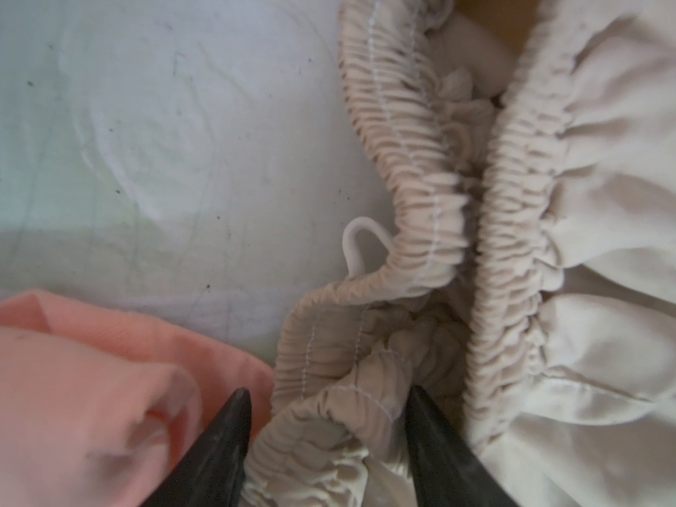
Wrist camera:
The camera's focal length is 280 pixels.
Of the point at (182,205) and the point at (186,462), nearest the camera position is the point at (186,462).
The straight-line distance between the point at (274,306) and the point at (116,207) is 60 millimetres.
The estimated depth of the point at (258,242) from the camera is 101 millimetres.
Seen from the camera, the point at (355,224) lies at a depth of 107 millimetres.
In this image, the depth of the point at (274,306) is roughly 105 millimetres.
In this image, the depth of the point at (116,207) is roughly 90 millimetres.
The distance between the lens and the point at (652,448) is 93 millimetres.
